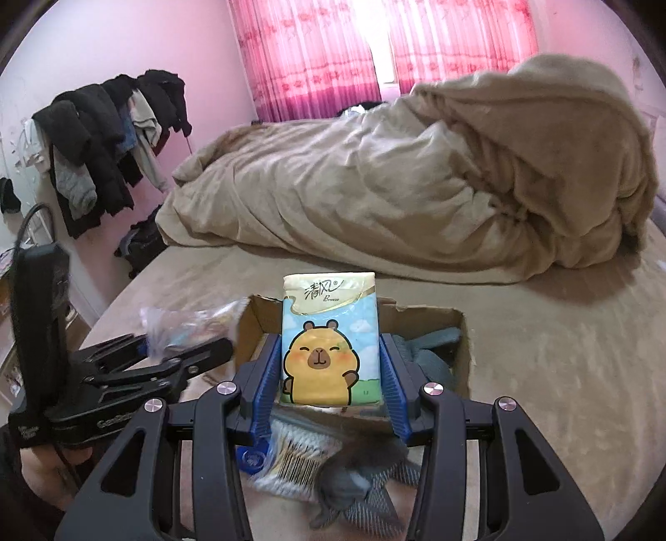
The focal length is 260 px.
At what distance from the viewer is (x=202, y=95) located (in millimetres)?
1718

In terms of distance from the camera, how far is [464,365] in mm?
205

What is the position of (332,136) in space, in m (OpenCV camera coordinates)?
(0.009, -0.327, 0.556)

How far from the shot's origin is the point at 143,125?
3.388ft

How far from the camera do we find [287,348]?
0.107m

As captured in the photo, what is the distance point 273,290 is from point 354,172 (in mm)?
237

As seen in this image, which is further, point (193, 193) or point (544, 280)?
point (193, 193)

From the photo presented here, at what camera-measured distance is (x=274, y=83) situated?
2177 millimetres

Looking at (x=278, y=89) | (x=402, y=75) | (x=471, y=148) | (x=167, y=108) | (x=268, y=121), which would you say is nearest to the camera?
(x=471, y=148)

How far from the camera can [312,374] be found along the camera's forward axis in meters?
0.102

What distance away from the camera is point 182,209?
595 mm

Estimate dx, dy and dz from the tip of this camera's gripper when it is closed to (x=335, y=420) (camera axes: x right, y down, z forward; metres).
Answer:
(0.004, 0.088, 0.062)

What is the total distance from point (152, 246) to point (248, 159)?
1076mm

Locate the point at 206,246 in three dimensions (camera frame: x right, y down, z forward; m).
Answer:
(-0.317, -0.068, 0.610)

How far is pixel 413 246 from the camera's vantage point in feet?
1.201

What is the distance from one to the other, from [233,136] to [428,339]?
0.753m

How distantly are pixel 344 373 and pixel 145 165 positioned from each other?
1.726 meters

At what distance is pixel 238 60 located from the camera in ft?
6.548

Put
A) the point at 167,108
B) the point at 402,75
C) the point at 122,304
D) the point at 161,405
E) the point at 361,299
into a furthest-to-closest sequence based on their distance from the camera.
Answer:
the point at 402,75, the point at 167,108, the point at 122,304, the point at 361,299, the point at 161,405

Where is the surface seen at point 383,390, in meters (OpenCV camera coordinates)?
(0.023, 0.049, 0.097)

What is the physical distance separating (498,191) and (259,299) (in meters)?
0.389

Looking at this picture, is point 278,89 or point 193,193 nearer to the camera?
point 193,193

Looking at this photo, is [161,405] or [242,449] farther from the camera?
[242,449]

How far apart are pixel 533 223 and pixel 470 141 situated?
173 mm

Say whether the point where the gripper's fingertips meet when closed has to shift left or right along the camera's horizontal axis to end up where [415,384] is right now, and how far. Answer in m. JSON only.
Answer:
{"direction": "right", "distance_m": 0.028}

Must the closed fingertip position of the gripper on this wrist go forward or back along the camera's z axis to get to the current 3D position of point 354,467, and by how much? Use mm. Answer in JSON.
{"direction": "forward", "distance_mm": 46}

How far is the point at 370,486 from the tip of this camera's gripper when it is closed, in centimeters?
15.7
